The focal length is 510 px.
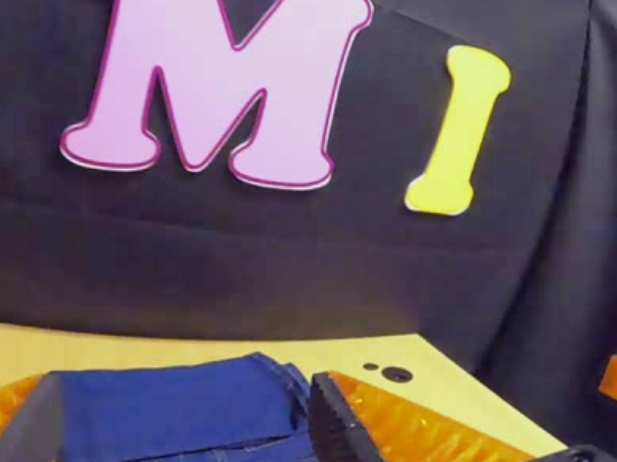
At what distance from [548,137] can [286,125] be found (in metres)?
0.563

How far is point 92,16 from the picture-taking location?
461 mm

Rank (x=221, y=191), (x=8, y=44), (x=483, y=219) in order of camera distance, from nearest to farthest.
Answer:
(x=8, y=44)
(x=221, y=191)
(x=483, y=219)

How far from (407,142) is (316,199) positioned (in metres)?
0.168

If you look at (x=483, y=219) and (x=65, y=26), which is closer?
(x=65, y=26)

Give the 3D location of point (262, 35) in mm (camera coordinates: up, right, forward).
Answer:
(258, -47, 549)

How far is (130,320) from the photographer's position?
2.285 ft

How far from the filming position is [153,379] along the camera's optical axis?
0.621 metres

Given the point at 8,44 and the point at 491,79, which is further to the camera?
the point at 491,79

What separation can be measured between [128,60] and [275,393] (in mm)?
522

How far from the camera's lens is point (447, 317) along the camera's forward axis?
0.989 metres

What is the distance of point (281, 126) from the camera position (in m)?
0.620

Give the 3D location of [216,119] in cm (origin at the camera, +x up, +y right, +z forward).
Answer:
(15.1, -10.7, 57.7)

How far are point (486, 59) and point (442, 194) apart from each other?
0.839 feet

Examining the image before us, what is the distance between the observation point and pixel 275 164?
2.110 ft

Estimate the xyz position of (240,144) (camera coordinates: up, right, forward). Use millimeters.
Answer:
(122, -84, 616)

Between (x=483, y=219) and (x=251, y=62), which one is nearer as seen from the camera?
(x=251, y=62)

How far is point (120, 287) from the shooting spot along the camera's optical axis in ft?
2.165

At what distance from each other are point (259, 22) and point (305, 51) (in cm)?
7.2

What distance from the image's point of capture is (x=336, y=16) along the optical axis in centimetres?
57.8

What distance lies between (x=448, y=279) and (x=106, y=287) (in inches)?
23.81

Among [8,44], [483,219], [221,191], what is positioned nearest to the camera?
[8,44]

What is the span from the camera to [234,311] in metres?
0.759
